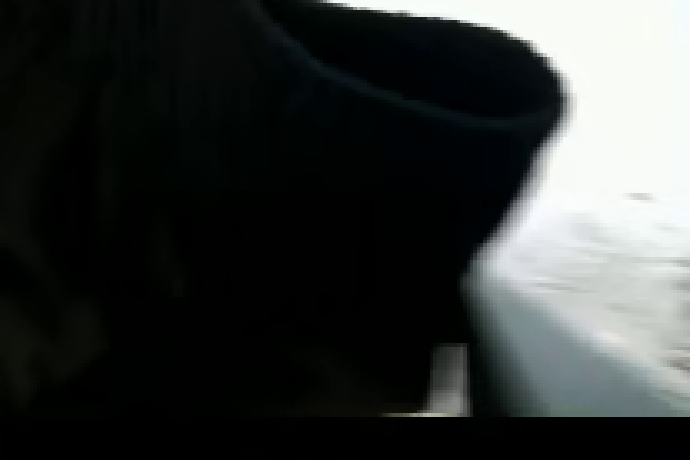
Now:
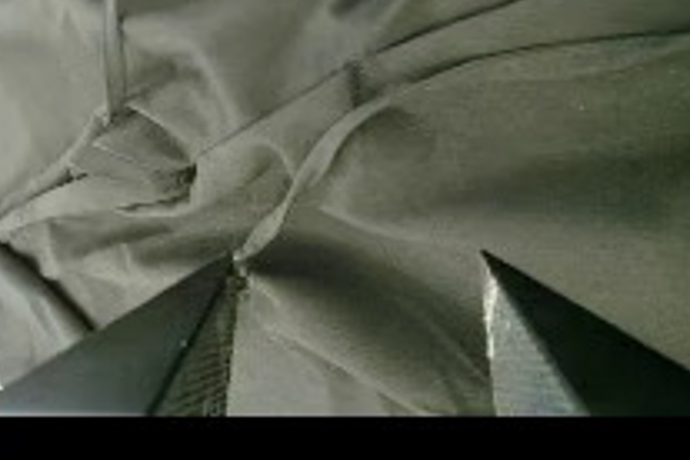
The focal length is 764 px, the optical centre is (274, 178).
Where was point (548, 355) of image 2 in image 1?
on the gripper
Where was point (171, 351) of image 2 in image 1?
on the gripper
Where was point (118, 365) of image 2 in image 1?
on the gripper
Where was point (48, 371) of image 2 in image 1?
on the gripper
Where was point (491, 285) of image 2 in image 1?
on the gripper
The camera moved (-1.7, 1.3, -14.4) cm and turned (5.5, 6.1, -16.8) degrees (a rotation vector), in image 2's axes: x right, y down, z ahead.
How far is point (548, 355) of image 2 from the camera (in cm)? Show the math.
In image 1: it moves with the camera, so can't triangulate
Depth ≈ 12.7 cm
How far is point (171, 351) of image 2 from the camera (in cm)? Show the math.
In image 1: it moves with the camera, so can't triangulate
Depth ≈ 12.2 cm
